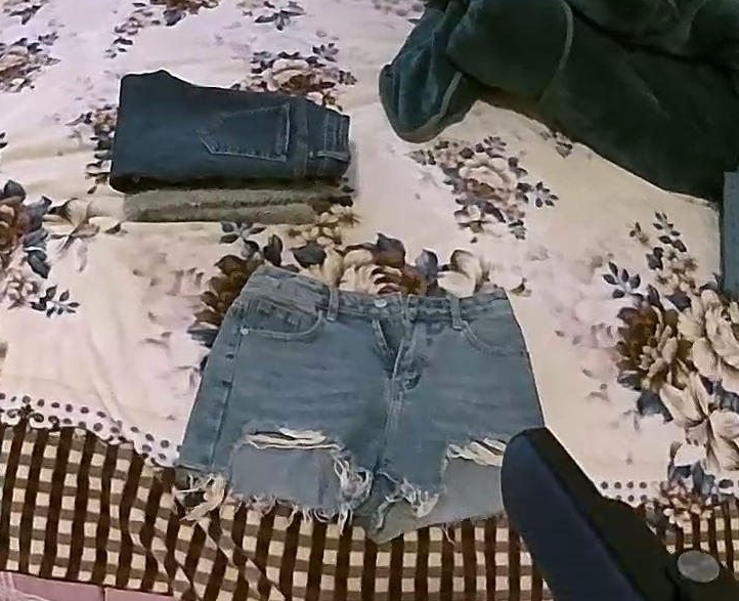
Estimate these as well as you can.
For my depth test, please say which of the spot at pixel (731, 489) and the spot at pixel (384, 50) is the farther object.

The spot at pixel (384, 50).

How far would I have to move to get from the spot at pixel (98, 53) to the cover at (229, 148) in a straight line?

488mm.

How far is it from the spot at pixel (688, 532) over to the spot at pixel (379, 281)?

560mm.

